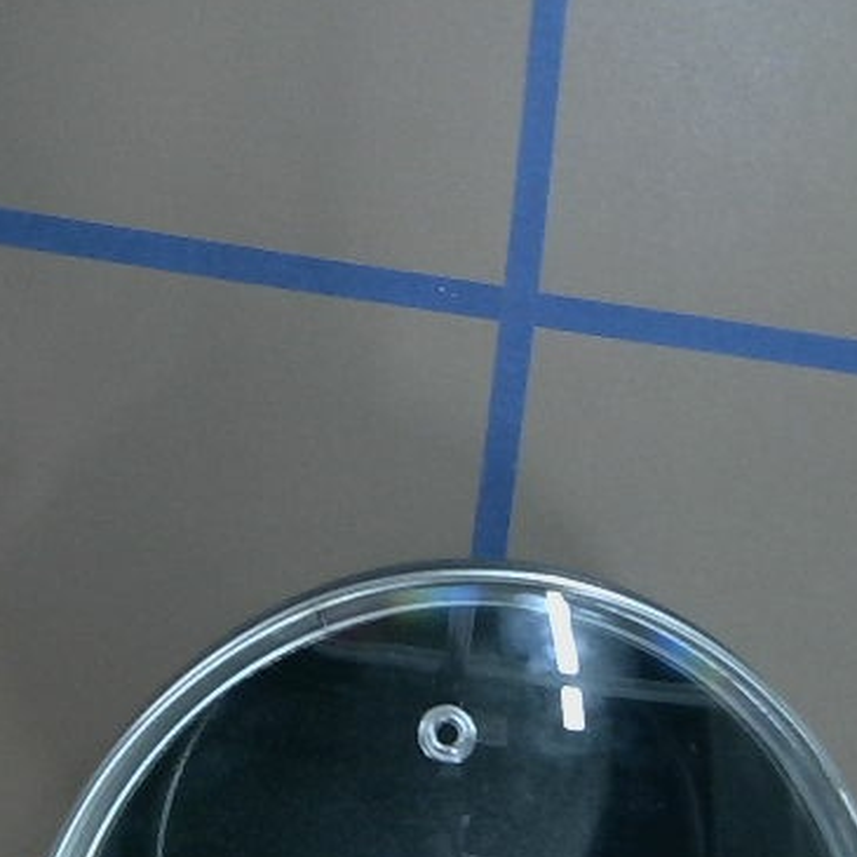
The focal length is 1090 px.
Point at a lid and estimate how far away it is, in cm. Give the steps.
Pixel: (383, 853)
Opposite edges: (78, 801), (853, 801)
Size in the image = 853 - 78 = 775 px
True size ≈ 15.7 cm
Depth = focal length × true size / size in the image = 1090 × 15.7 / 775 = 22.1 cm
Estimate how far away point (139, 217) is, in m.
0.302
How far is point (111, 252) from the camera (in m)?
0.301
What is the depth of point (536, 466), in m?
0.310
